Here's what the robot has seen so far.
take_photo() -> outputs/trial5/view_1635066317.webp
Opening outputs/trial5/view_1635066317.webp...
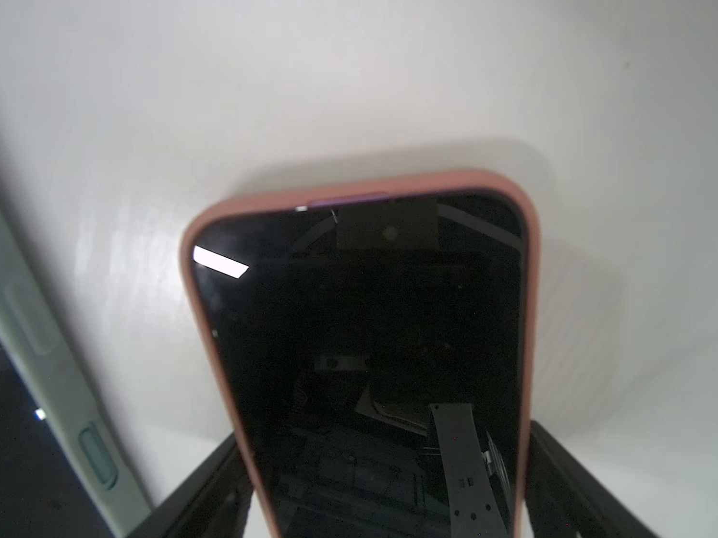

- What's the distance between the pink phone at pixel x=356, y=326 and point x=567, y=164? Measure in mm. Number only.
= 58
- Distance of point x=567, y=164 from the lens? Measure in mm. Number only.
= 67
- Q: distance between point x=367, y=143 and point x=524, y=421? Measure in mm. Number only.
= 73
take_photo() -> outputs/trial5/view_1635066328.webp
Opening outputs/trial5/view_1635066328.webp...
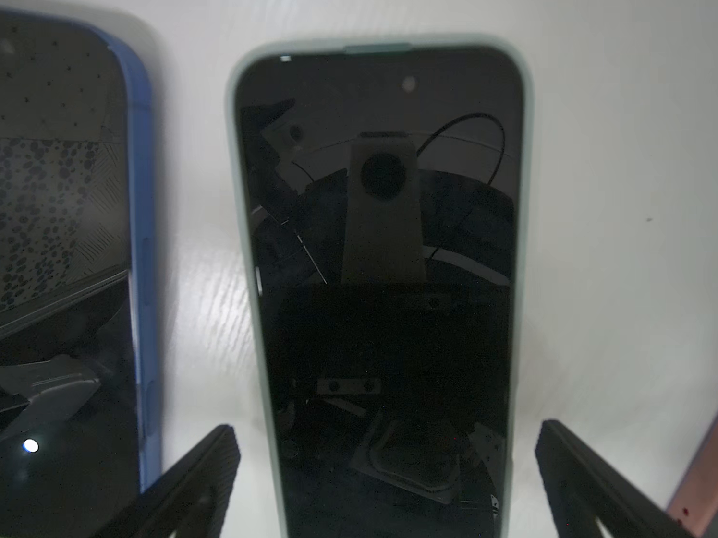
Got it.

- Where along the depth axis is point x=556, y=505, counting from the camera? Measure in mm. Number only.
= 84
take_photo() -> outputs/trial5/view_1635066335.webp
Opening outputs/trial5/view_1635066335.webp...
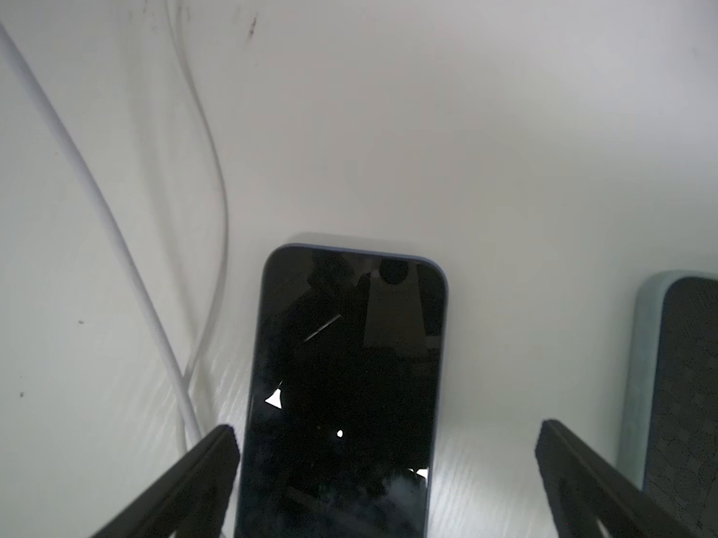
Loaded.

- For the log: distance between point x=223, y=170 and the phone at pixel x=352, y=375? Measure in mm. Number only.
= 97
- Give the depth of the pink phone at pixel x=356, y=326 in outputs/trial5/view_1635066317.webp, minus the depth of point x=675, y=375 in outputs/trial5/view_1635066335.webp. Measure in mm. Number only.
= -36
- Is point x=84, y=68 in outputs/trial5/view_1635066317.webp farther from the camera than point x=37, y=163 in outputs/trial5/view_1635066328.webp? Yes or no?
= no
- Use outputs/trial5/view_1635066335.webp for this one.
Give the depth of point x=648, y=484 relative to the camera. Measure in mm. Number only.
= 112
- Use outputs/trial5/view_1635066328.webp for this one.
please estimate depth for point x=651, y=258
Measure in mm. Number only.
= 90
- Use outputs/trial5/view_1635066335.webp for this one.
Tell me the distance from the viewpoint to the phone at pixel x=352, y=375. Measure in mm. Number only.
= 126
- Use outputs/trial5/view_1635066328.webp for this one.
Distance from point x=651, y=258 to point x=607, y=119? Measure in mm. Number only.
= 41
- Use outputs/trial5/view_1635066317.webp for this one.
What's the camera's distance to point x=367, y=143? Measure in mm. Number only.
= 67
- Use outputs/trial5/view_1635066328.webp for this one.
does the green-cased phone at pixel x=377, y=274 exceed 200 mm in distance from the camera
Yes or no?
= no
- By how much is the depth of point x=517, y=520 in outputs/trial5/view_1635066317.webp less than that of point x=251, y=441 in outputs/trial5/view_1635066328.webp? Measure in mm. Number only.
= 26
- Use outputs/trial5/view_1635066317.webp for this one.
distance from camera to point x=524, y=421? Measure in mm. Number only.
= 79
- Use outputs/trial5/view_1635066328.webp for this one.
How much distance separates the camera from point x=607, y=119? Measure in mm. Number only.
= 83
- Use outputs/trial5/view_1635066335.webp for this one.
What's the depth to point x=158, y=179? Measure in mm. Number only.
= 144
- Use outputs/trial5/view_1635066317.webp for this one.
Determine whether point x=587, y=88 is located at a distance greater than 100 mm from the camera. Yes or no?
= no
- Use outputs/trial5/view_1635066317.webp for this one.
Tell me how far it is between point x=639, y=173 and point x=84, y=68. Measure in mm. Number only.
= 116
